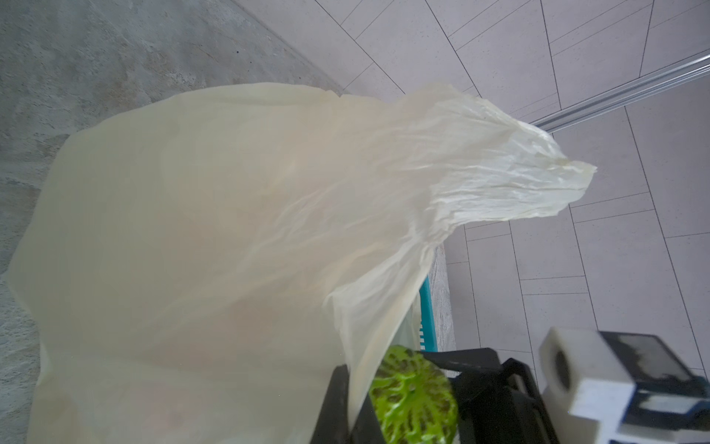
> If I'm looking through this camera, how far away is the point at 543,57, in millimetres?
About 505 mm.
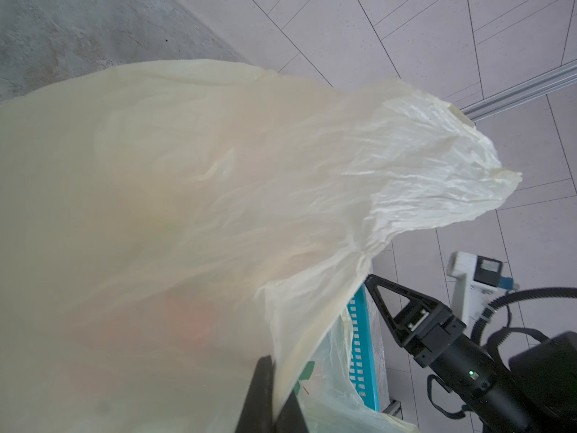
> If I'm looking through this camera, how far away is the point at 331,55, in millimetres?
About 519 mm.
